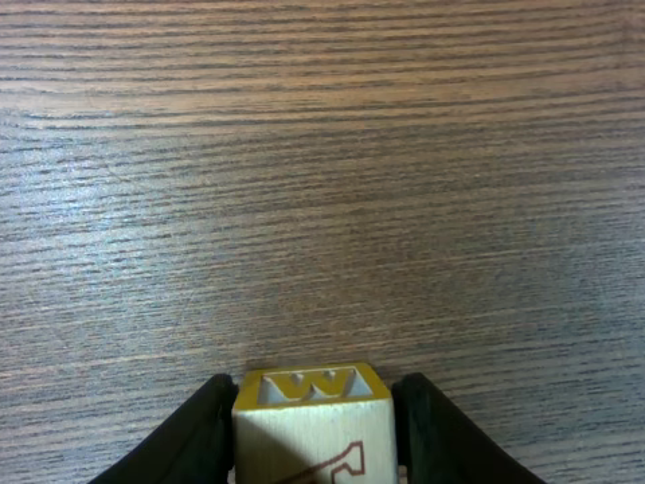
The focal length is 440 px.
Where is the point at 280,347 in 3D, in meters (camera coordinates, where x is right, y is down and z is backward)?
(-0.011, 0.026, -0.108)

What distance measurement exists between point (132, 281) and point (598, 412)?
0.404 feet

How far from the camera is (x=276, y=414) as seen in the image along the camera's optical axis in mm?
78

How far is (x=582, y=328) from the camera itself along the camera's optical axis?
112 mm

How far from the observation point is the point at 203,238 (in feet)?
0.36

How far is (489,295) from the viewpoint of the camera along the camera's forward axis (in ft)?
0.36

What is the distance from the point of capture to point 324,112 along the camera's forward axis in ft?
0.37

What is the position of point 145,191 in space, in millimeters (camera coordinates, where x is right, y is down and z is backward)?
(-44, -13, -109)

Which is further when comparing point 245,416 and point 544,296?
point 544,296

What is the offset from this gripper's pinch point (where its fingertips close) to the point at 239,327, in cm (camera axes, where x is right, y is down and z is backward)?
(-1.9, -1.3, -1.3)

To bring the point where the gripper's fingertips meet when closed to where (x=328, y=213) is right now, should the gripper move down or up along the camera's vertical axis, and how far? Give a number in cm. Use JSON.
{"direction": "up", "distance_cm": 4.1}

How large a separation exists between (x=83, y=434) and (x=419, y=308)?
0.09m

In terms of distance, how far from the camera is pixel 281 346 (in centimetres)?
10.8

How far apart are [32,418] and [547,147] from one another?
146 millimetres

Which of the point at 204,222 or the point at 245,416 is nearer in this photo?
the point at 245,416

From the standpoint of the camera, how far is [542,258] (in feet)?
0.37

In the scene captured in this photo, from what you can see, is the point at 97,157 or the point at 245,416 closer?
the point at 245,416

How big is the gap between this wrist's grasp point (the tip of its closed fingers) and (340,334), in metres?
0.02

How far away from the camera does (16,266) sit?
4.18 inches

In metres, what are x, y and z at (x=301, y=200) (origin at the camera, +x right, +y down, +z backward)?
(-0.005, -0.010, -0.110)

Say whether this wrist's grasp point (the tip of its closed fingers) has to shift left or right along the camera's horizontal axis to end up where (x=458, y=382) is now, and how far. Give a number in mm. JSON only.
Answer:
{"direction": "right", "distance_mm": 36}

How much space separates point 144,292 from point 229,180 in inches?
1.36

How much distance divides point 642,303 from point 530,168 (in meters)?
0.05

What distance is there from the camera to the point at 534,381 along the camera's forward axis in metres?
0.11

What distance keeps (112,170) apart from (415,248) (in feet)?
0.26
